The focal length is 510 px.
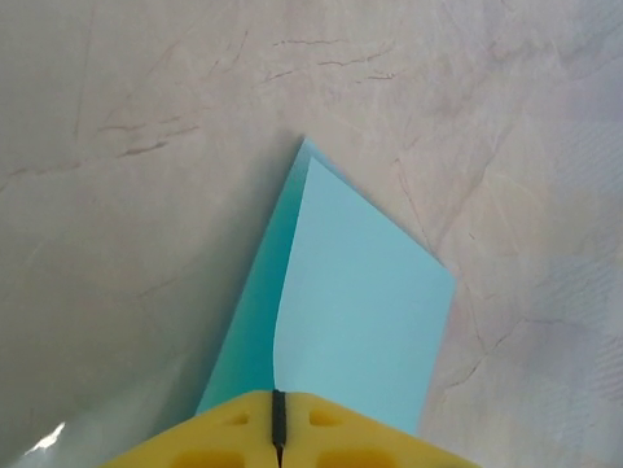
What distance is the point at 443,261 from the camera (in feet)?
0.596

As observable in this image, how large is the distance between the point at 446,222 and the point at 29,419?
0.137 meters

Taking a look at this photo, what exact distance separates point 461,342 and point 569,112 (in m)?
0.122

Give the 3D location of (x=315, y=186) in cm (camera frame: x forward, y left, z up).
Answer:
(12.5, -0.1, 1.2)

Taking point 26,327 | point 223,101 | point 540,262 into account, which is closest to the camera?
point 26,327

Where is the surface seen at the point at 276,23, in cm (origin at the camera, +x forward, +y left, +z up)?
(10.9, 0.8, 4.5)

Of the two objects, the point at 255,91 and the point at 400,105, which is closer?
the point at 255,91

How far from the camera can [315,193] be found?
12.6 cm

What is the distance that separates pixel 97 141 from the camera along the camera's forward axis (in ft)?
0.279

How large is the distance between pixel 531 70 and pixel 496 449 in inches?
7.01

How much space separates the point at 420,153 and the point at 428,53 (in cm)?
2.9

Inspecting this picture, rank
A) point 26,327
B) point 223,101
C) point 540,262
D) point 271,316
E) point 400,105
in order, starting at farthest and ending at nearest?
point 540,262 → point 400,105 → point 271,316 → point 223,101 → point 26,327

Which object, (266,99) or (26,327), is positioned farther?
(266,99)

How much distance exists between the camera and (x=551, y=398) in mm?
306

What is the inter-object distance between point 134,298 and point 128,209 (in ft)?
0.058

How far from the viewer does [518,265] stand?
232 mm

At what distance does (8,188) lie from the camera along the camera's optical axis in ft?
0.250

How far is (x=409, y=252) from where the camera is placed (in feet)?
0.530

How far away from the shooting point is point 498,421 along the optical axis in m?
0.249

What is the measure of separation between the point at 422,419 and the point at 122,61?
0.535 ft

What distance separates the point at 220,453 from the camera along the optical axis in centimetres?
6.9

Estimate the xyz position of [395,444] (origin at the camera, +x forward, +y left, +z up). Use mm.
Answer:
(71, -12, -29)
